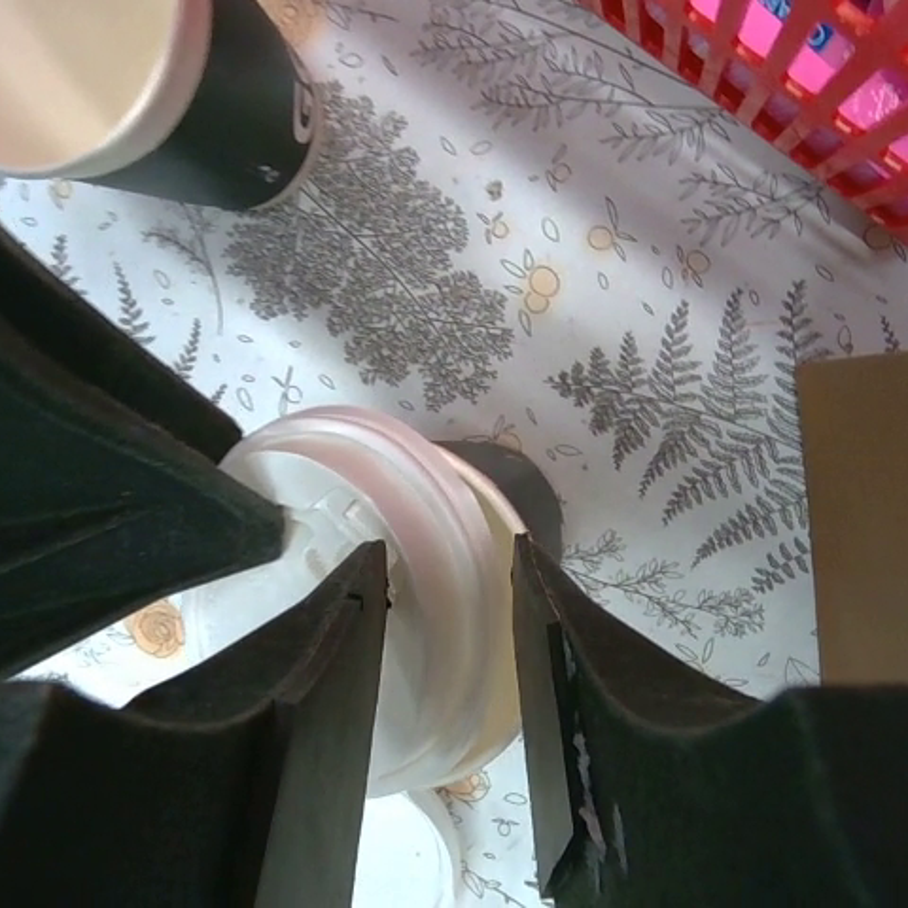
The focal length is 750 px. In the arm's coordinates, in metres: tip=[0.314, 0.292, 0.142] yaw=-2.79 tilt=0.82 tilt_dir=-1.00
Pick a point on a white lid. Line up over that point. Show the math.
White lid: at (409, 859)
Where the gripper would land: (447, 557)
Gap right in the picture ≈ -0.047 m
Gap up in the picture ≈ -0.147 m
Picture right, in the arm's axes = (cos(yaw), sin(yaw)) = (cos(-2.79), sin(-2.79)) = (-0.939, -0.344)
Picture up, in the arm's axes = (-sin(yaw), cos(yaw)) = (0.344, -0.939)
Move = gap right × picture right + gap up × picture up = -0.047 × (-0.939, -0.344) + (-0.147) × (0.344, -0.939) = (-0.006, 0.154) m
New position = tip + move = (0.314, 0.292) + (-0.006, 0.154) = (0.308, 0.446) m
Length of the move = √((-0.006)² + 0.154²) = 0.154 m
Lined up already (within 0.02 m)? 0.154 ≥ 0.02, so no
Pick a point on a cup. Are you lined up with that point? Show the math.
Cup: at (171, 99)
Where the gripper would land: (447, 557)
Gap right in the picture ≈ -0.074 m
Gap up in the picture ≈ 0.105 m
Picture right, in the arm's axes = (cos(yaw), sin(yaw)) = (cos(-2.79), sin(-2.79)) = (-0.939, -0.344)
Picture up, in the arm's axes = (-sin(yaw), cos(yaw)) = (0.344, -0.939)
Move = gap right × picture right + gap up × picture up = -0.074 × (-0.939, -0.344) + 0.105 × (0.344, -0.939) = (0.106, -0.073) m
New position = tip + move = (0.314, 0.292) + (0.106, -0.073) = (0.420, 0.219) m
Length of the move = √(0.106² + (-0.073)²) = 0.129 m
Lined up (within 0.02 m)? 0.129 ≥ 0.02, so no
